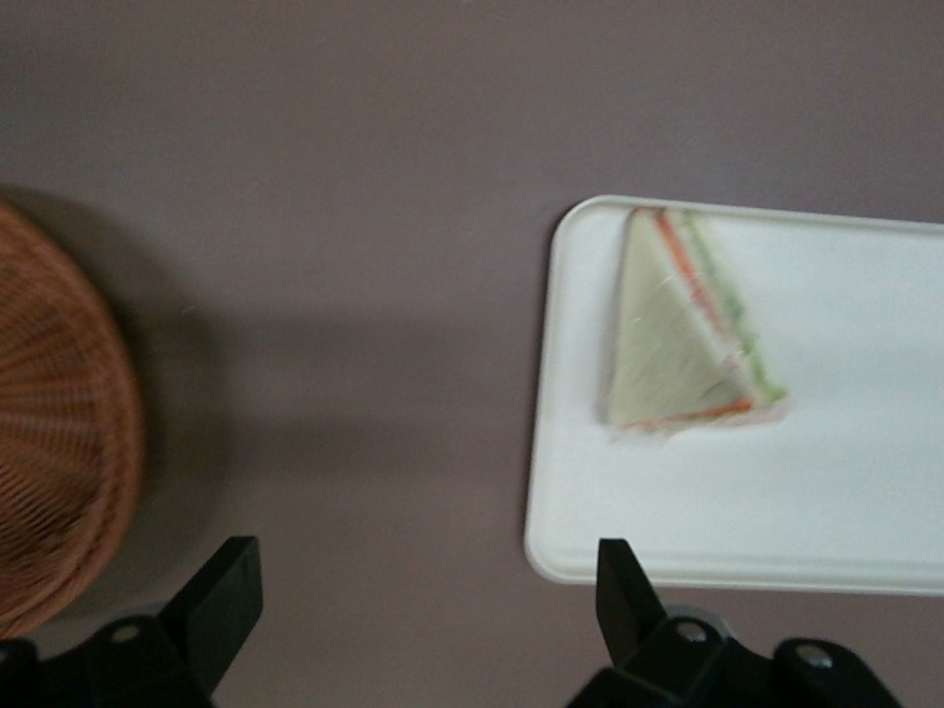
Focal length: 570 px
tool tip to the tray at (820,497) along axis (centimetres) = 24.2
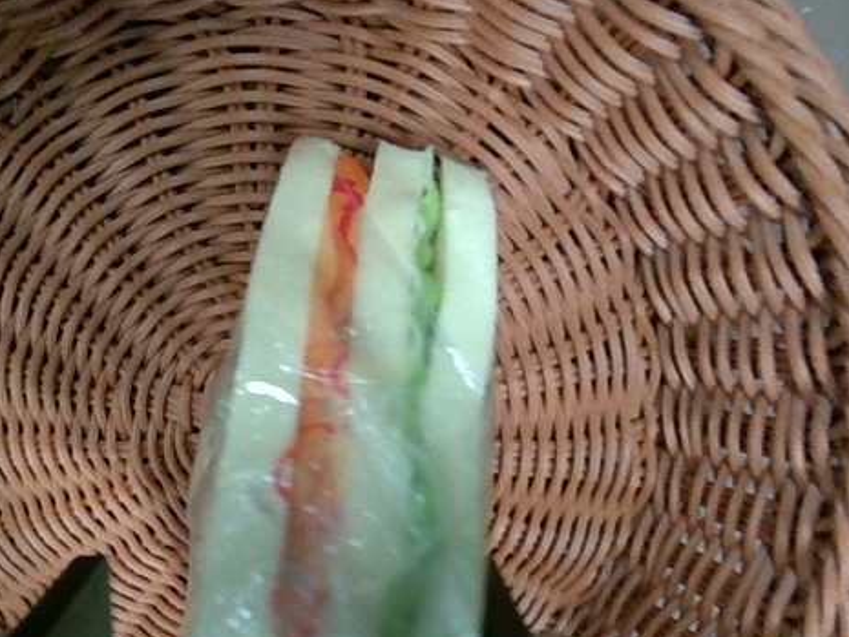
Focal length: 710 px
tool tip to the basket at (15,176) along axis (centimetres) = 3.8
